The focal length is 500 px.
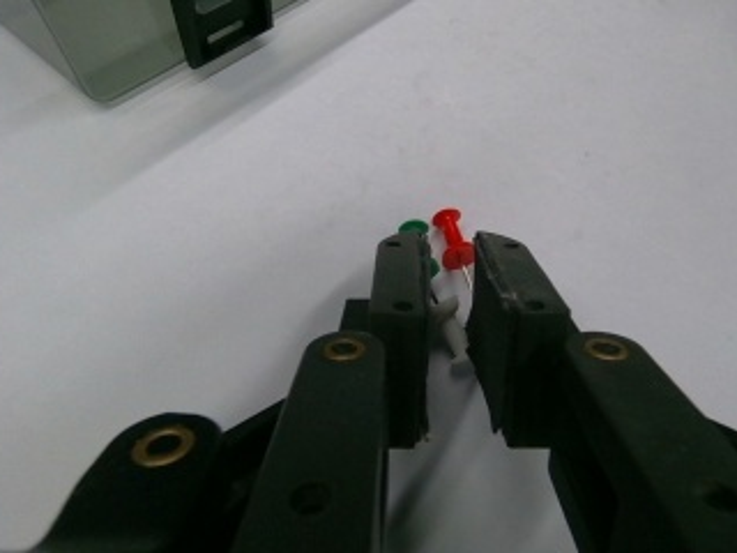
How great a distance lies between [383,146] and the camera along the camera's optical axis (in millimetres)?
134

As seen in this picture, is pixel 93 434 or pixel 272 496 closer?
pixel 272 496

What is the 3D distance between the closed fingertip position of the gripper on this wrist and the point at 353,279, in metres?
0.024

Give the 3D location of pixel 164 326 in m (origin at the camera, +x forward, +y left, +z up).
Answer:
(0.107, 0.041, -0.010)

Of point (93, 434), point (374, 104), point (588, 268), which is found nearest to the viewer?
point (93, 434)

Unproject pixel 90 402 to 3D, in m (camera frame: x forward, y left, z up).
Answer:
(0.099, 0.052, -0.024)

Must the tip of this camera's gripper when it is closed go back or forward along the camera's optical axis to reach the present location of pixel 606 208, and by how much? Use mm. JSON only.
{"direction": "forward", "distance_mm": 20}

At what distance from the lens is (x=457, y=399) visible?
0.337ft

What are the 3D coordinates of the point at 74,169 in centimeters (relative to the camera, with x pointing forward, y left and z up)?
(12.4, 6.8, 2.5)

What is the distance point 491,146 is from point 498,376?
79 mm

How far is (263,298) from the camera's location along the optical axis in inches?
4.38

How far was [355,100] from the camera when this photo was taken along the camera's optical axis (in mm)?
142

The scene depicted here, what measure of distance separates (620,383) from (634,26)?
164 mm

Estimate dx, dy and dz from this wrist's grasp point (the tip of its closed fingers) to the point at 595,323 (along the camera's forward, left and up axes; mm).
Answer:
(4, -33, -9)

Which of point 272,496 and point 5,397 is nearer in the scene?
point 272,496

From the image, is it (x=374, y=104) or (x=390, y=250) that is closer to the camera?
(x=390, y=250)

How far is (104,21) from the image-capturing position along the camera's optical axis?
0.386 feet

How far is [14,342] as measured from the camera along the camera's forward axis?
104 millimetres

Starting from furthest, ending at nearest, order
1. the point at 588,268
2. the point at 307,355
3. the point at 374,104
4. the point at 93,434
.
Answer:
1. the point at 374,104
2. the point at 588,268
3. the point at 93,434
4. the point at 307,355

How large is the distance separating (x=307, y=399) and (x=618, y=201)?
0.109 metres

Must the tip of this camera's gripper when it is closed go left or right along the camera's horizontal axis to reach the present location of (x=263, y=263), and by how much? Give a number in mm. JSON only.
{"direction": "left", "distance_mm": 44}

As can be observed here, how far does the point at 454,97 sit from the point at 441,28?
0.104 feet

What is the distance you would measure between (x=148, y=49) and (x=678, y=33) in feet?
0.577

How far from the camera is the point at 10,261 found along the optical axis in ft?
0.367

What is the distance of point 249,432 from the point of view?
67 mm

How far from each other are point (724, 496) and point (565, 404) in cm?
2.7

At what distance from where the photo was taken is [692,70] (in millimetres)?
162
